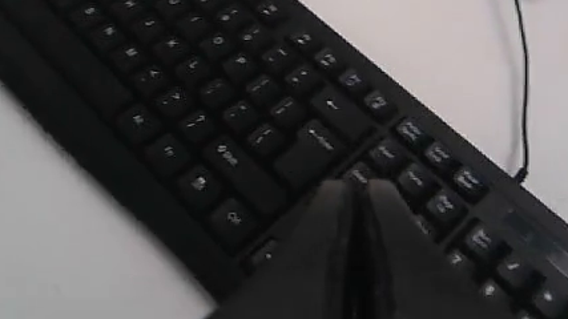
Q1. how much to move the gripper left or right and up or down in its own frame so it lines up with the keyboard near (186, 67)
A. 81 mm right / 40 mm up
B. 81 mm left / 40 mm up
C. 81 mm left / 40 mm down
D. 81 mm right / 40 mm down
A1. C.

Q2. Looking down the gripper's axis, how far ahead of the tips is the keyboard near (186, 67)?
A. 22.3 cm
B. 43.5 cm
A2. A.

